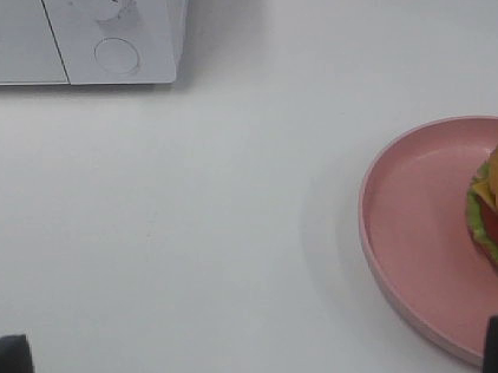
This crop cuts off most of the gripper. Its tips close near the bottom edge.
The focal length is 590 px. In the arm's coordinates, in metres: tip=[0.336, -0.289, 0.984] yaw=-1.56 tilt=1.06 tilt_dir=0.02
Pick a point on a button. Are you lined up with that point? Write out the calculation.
Button: pixel (117, 56)
Where the gripper would land if lowered straight down: below the image
Gap right in the image ≈ -0.104 m
Gap up in the image ≈ 0.354 m
Image right, in the arm's axes = (cos(yaw), sin(yaw)) = (cos(-1.56), sin(-1.56)) = (0.011, -1.000)
Image up, in the arm's axes = (-sin(yaw), cos(yaw)) = (1.000, 0.011)
Move = gap right × image right + gap up × image up = -0.104 × (0.011, -1.000) + 0.354 × (1.000, 0.011) = (0.353, 0.108) m
Goal = tip + move = (0.336, -0.289) + (0.353, 0.108) = (0.689, -0.181) m
Distance to move = √(0.353² + 0.108²) = 0.369 m
Lined up (within 0.02 m)? 0.369 ≥ 0.02, so no
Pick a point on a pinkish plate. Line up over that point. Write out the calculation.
Pinkish plate: pixel (432, 274)
Where the gripper would land if lowered straight down: below the image
Gap right in the image ≈ 0.127 m
Gap up in the image ≈ 0.171 m
Image right, in the arm's axes = (cos(yaw), sin(yaw)) = (cos(-1.56), sin(-1.56)) = (0.011, -1.000)
Image up, in the arm's axes = (-sin(yaw), cos(yaw)) = (1.000, 0.011)
Move = gap right × image right + gap up × image up = 0.127 × (0.011, -1.000) + 0.171 × (1.000, 0.011) = (0.172, -0.125) m
Goal = tip + move = (0.336, -0.289) + (0.172, -0.125) = (0.508, -0.414) m
Distance to move = √(0.172² + (-0.125)²) = 0.213 m
Lined up to begin with (within 0.02 m)? 0.213 ≥ 0.02, so no
